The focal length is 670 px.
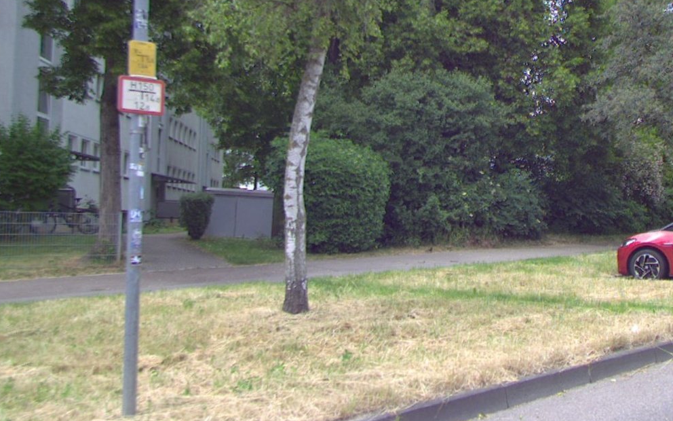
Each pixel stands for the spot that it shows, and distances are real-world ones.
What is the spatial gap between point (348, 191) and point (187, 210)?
5246mm

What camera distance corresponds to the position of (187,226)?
65.0 ft

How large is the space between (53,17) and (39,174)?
12.3 ft

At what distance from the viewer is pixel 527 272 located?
40.0 feet

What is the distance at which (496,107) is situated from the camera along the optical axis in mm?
20122

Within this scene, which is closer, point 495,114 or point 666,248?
point 666,248

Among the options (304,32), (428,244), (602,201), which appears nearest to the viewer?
(304,32)

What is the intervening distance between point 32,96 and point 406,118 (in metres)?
11.4

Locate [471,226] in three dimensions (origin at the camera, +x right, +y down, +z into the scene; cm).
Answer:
(409, 47, 1997)

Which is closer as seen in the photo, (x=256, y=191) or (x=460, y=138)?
(x=460, y=138)

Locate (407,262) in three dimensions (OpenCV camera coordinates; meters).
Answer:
(1.68, 1.15, 15.63)

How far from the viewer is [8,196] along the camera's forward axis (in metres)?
18.9

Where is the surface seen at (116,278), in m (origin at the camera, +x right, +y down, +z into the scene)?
(-3.95, 1.17, 13.00)

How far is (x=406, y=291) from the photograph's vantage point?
9827 mm

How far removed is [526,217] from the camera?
68.3 feet

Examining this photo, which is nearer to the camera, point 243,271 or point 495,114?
point 243,271

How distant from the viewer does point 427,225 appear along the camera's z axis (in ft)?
64.7

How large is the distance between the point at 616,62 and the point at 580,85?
2174mm

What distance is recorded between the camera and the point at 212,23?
7.14m

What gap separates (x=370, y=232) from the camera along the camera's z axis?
17954 millimetres

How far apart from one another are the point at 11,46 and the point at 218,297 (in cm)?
1467

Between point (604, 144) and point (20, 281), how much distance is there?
1744 centimetres

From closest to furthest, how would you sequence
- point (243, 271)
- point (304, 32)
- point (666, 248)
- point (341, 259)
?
point (304, 32), point (666, 248), point (243, 271), point (341, 259)
